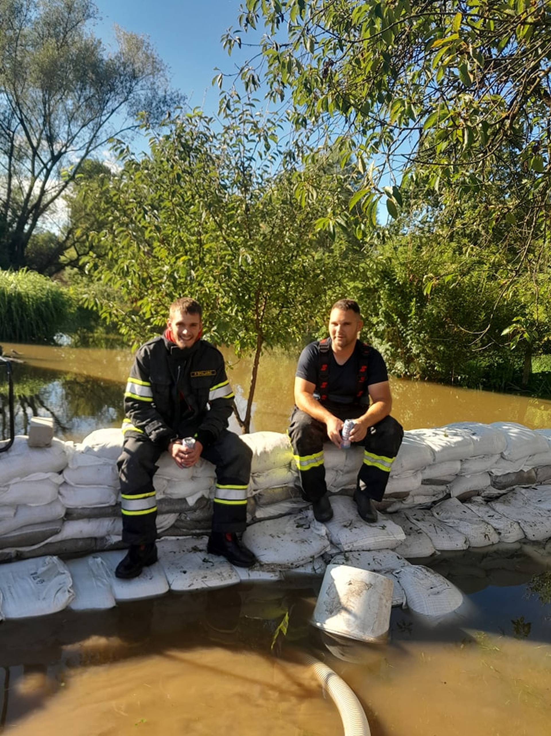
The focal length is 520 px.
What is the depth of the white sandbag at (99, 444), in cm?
286.5
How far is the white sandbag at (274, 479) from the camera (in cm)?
318.0
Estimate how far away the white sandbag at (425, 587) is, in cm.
277.0
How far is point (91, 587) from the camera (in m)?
2.52
